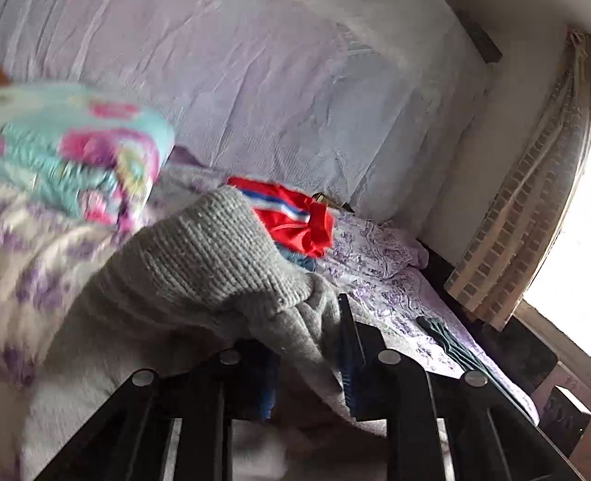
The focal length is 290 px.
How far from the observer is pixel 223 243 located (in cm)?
8.6

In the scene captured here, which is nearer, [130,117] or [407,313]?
[130,117]

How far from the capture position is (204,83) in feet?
2.17

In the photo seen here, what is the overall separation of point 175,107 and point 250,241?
753 millimetres

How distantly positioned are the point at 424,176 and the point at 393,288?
1.678ft

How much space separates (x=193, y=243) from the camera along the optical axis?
0.08 meters

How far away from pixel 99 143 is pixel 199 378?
0.40 meters

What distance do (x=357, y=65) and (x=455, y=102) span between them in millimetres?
537

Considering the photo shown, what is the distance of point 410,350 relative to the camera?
0.57m

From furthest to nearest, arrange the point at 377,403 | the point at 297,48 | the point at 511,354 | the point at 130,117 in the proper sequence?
the point at 511,354, the point at 297,48, the point at 130,117, the point at 377,403

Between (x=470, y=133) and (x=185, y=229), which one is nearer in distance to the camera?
(x=185, y=229)

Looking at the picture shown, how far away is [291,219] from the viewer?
0.57 metres

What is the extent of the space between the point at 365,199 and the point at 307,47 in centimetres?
55.7

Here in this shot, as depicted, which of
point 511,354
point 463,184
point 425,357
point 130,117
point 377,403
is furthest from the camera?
point 463,184

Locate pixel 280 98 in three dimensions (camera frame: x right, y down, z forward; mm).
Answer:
(-46, -409, 750)

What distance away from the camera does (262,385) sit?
0.240 ft

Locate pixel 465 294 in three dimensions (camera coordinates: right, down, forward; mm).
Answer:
(597, 196, 863)

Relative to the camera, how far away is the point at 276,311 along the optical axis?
0.09m

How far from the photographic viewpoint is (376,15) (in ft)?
2.33

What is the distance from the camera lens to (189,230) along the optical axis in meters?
0.08

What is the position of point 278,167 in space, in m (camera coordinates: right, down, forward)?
(-0.052, -0.218, 0.834)

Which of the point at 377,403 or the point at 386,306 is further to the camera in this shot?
the point at 386,306

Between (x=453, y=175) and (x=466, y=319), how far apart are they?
63.5cm
